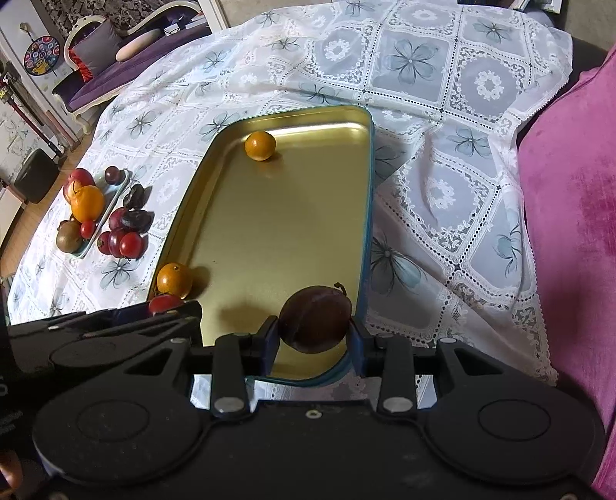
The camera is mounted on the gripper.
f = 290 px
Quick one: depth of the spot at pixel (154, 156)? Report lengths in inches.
The spot at pixel (154, 156) sits about 17.1 in away.
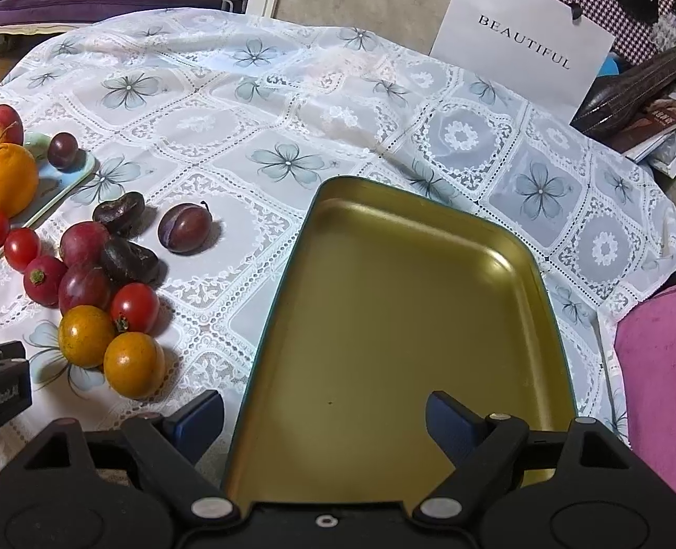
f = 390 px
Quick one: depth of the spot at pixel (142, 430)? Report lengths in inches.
The spot at pixel (142, 430) sits about 3.0 in away.
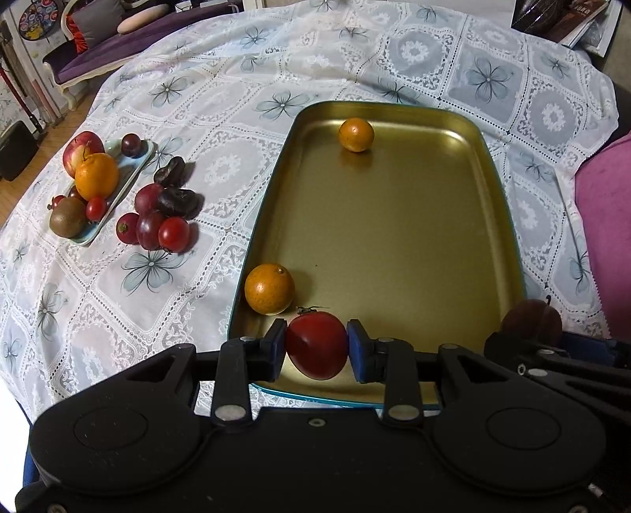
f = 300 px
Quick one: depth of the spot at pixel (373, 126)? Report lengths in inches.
The spot at pixel (373, 126) sits about 12.9 in away.
